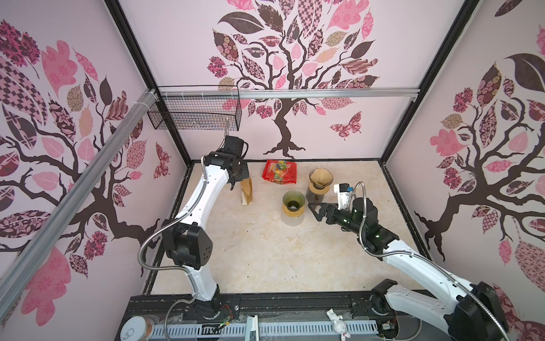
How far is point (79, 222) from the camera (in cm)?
58.2
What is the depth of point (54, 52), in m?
0.518
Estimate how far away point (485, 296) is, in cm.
41.2
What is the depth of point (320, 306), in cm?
76.9
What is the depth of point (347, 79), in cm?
92.7
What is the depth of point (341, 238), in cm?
93.1
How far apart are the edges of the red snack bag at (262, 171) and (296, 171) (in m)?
0.186
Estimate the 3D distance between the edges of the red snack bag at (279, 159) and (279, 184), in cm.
15.4
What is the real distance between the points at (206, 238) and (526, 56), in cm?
97.4
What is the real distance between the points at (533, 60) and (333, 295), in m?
0.921
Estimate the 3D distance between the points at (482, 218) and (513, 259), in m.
0.135
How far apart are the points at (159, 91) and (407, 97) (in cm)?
116.2
